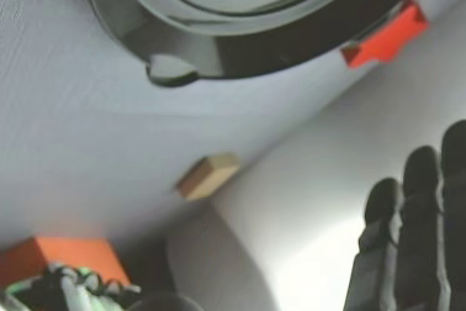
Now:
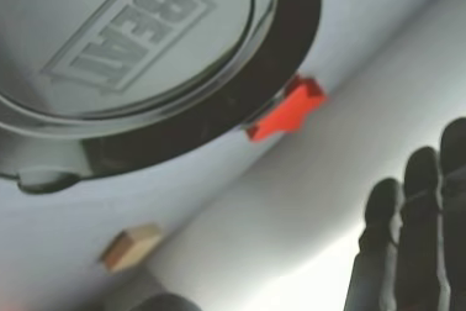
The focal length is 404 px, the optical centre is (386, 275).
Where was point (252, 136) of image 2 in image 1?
[349, 60]
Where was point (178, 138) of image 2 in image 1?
[290, 48]
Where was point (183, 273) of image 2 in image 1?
[249, 209]
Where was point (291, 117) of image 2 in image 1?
[391, 43]
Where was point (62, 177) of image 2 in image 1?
[184, 72]
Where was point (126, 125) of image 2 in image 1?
[245, 26]
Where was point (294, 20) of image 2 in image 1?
out of view
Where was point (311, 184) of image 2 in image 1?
[392, 124]
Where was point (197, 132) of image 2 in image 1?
[309, 44]
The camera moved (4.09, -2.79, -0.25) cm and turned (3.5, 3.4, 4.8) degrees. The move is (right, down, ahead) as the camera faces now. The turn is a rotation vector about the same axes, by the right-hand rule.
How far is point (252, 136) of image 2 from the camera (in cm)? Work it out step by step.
In image 1: (349, 60)
Lens distortion: small
Without the rotation = (349, 60) rotated by (-3.5, -3.4, -4.8) degrees = (310, 94)
Parallax in x = 310 - 252 = 58 px
Pixels from centre = 310 - 386 = -76 px
Depth = (focal length * move right - pixels from centre * move ahead) / parallax = (404 * 4.09 - (-76) * (-0.25)) / 58 = (1652.36 - 19) / 58 = 1633.36 / 58 = 28.2 cm
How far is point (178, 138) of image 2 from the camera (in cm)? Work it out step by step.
In image 1: (290, 48)
Lens distortion: small
Without the rotation = (290, 48) rotated by (-3.5, -3.4, -4.8) degrees = (250, 85)
Parallax in x = 250 - 178 = 72 px
Pixels from centre = 250 - 386 = -136 px
Depth = (focal length * move right - pixels from centre * move ahead) / parallax = (404 * 4.09 - (-136) * (-0.25)) / 72 = (1652.36 - 34) / 72 = 1618.36 / 72 = 22.5 cm
